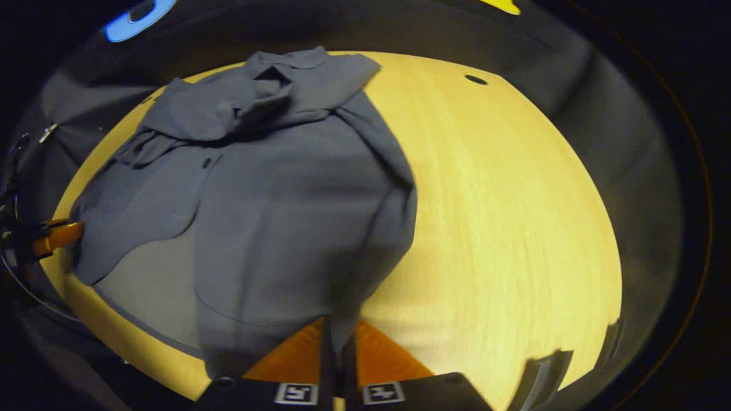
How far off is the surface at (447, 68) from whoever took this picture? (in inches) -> The depth is 16.6 in.
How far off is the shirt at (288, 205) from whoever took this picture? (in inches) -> The depth is 7.2 in.
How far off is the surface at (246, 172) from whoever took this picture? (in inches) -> The depth is 7.9 in.
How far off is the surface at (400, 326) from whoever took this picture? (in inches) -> The depth is 5.3 in.
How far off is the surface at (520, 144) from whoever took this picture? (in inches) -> The depth is 10.5 in.
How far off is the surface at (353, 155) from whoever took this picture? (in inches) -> The depth is 8.4 in.
